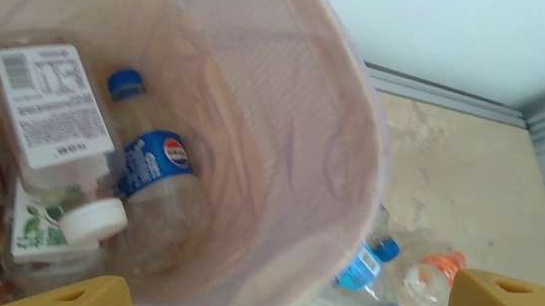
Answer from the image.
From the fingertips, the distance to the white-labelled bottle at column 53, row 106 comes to 9.6 in.
